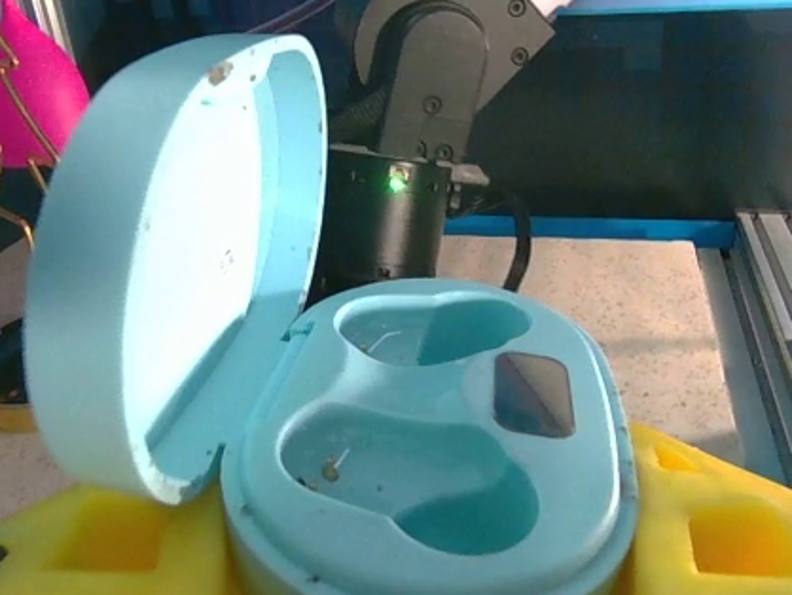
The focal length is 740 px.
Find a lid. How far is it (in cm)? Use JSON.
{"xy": [179, 222], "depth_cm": 7.5}
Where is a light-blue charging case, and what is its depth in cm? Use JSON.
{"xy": [414, 442], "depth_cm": 7.3}
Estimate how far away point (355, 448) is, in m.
0.073
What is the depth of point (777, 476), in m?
0.429
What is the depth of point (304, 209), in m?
0.104
